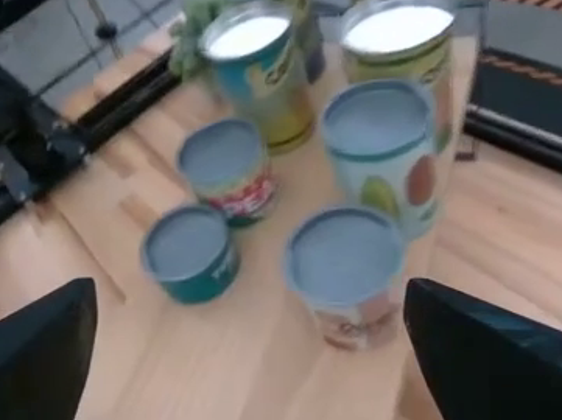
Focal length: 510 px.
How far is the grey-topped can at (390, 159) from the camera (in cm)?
28.2
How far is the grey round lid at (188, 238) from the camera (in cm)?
35.5
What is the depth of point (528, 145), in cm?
49.0
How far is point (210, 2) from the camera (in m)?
0.632
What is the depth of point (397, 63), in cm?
29.7
